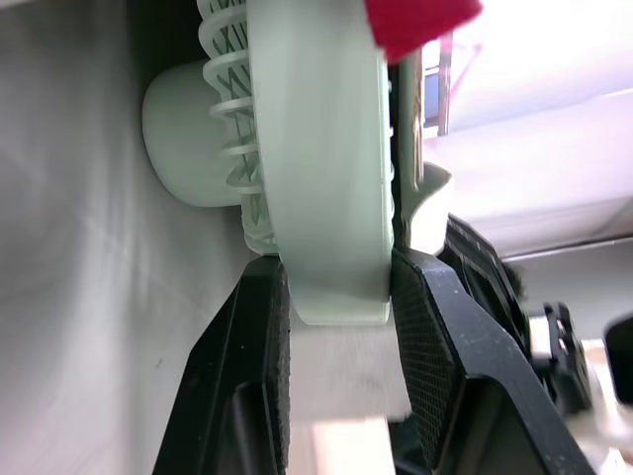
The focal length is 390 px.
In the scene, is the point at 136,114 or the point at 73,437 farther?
the point at 136,114

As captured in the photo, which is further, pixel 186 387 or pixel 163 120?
pixel 163 120

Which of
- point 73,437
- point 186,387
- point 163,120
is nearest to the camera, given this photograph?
point 186,387

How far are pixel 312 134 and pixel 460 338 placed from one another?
43 millimetres

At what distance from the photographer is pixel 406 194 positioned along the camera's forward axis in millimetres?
90

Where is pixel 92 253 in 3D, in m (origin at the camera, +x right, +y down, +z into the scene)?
(-0.055, 0.004, 0.095)

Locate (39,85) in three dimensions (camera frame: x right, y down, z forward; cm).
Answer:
(-6.2, -3.4, 8.6)

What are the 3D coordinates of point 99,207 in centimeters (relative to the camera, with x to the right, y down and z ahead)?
(-5.6, -0.8, 10.0)

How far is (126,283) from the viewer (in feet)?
0.34

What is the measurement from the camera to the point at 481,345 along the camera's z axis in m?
0.06

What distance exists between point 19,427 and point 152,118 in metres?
0.09

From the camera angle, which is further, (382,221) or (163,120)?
(163,120)

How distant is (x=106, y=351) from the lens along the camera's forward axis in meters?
0.09

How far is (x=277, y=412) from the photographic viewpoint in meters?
0.06

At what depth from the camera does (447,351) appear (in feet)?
0.20

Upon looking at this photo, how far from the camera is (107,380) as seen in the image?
9.2 centimetres

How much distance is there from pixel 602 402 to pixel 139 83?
8.48 inches

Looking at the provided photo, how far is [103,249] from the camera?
0.324 feet

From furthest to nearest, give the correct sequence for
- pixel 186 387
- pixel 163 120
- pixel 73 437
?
pixel 163 120 → pixel 73 437 → pixel 186 387

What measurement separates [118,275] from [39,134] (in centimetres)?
3.8

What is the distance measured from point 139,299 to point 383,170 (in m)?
0.08

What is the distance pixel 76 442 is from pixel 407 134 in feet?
0.31

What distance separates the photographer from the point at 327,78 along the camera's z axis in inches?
2.66
